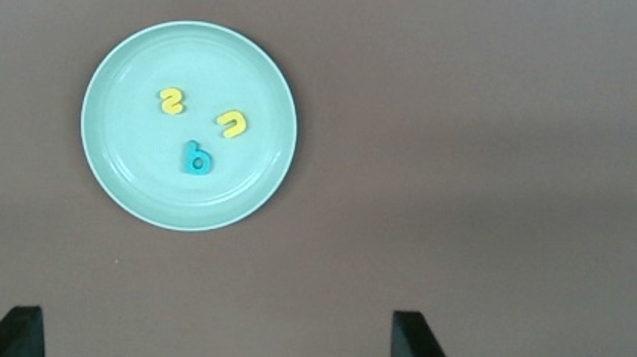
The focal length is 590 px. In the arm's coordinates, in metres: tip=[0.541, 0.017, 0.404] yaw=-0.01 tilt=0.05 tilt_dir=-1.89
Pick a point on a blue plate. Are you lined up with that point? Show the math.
Blue plate: at (188, 107)
Spot straight below the gripper: (252, 103)
Error right in the image ~ -0.060 m
Error up in the image ~ -0.004 m
Image right, in the arm's axes = (cos(yaw), sin(yaw)) = (cos(-0.01), sin(-0.01)) = (1.000, -0.010)
Image up, in the arm's axes = (-sin(yaw), cos(yaw)) = (0.010, 1.000)
Move = error right * image right + error up * image up = -0.060 * (1.000, -0.010) + (-0.004) * (0.010, 1.000) = (-0.060, -0.003) m
Goal = tip + move = (0.541, 0.017) + (-0.060, -0.003) = (0.481, 0.014) m
Length of the move = sqrt((-0.060)**2 + (-0.003)**2) = 0.060 m
Lined up (within 0.02 m)? 0.060 >= 0.02, so no
